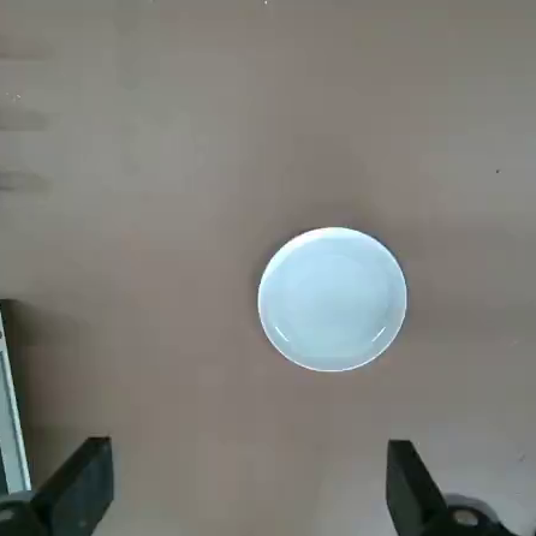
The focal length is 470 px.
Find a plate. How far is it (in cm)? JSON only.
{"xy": [332, 287], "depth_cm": 59.6}
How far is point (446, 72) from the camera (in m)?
0.543
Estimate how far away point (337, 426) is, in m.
0.646
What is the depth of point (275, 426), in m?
0.647
